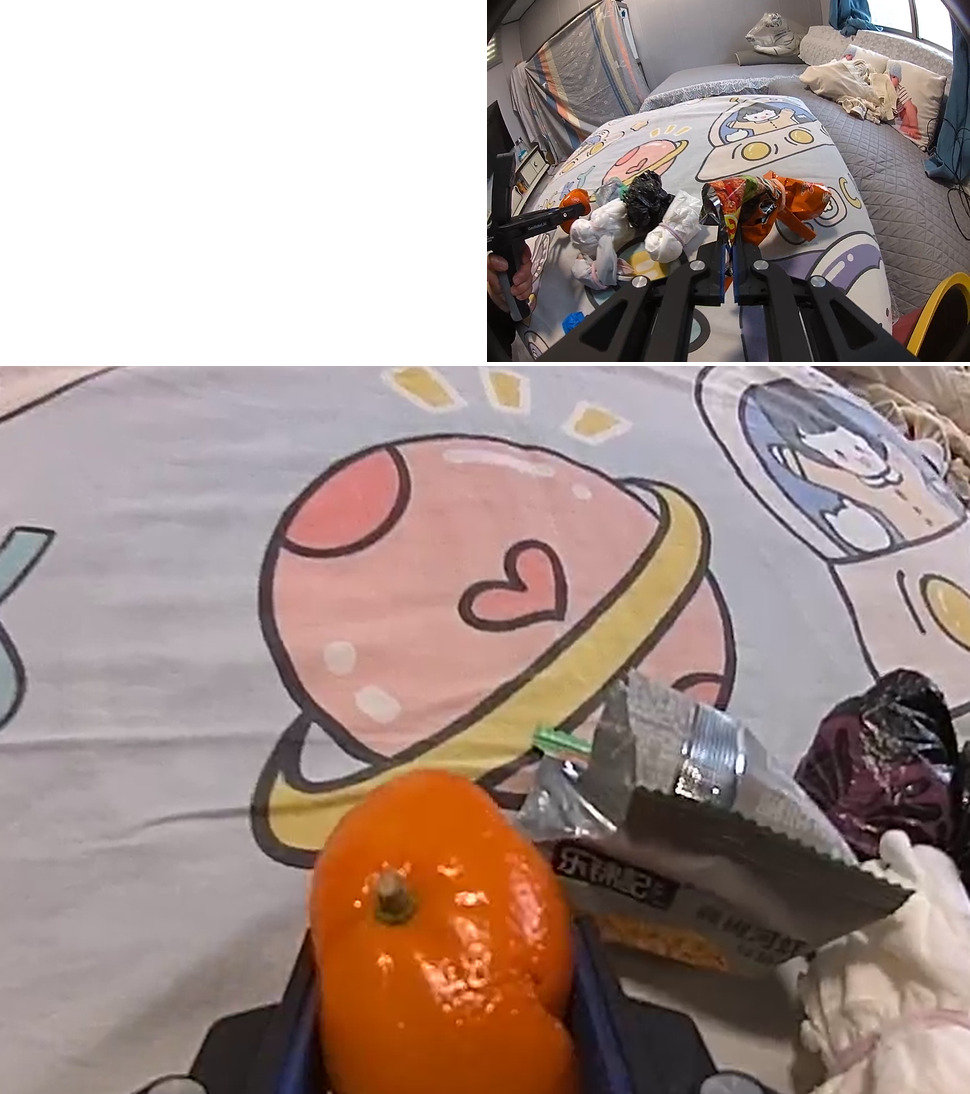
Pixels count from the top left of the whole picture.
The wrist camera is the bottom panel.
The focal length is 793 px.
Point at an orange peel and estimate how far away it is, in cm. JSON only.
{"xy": [448, 1027], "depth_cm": 8.9}
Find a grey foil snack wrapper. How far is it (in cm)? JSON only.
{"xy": [686, 833], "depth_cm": 14.0}
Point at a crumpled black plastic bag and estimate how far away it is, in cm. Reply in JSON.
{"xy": [963, 781], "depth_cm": 15.7}
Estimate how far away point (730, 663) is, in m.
0.234
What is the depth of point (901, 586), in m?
0.293
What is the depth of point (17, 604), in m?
0.179
